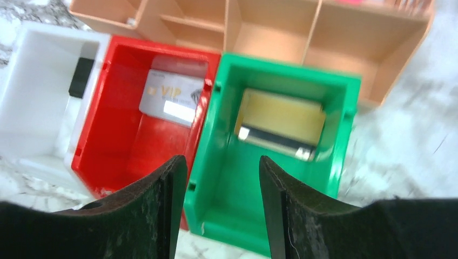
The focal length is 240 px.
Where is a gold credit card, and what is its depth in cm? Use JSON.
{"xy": [280, 120], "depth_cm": 26.2}
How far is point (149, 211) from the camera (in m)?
0.08
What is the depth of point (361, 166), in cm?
25.3
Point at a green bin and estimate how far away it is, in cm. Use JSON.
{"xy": [223, 199], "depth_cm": 27.4}
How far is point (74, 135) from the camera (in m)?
0.23
